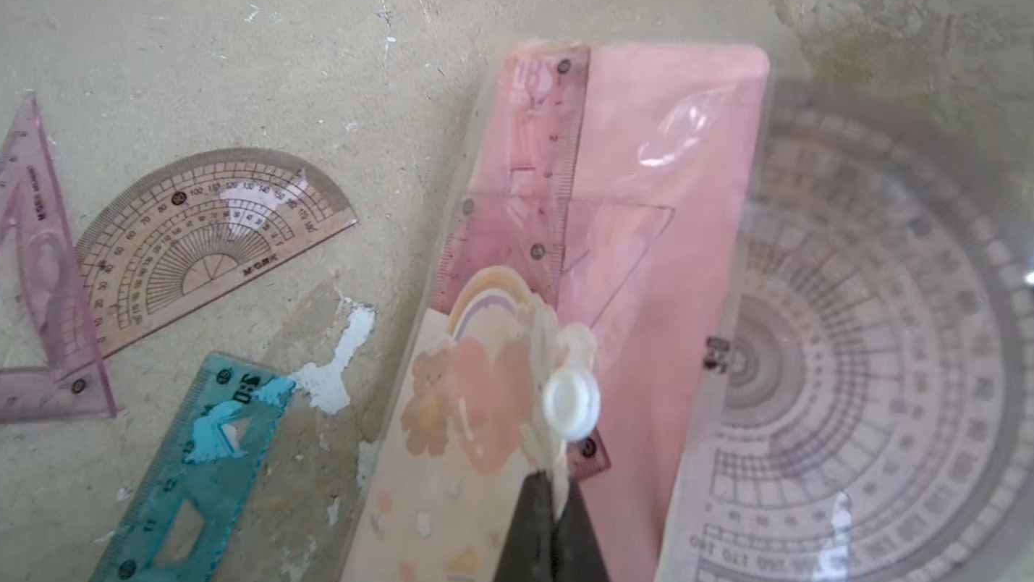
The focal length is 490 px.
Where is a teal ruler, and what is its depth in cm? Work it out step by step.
Location: (179, 503)
Endpoints: (130, 506), (223, 554)
Size in the image = √((223 - 130)² + (554 - 506)²) = 105 px
True size ≈ 3.1 cm
Distance = focal length × true size / size in the image = 490 × 3.1 / 105 = 14.5 cm
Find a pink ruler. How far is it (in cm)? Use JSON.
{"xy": [551, 156], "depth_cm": 13.8}
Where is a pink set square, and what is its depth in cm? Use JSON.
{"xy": [8, 269], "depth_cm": 16.3}
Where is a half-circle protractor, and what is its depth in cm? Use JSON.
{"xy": [201, 240], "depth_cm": 17.1}
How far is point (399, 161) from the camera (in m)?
0.19
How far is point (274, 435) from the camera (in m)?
0.15
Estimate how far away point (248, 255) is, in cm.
17.0
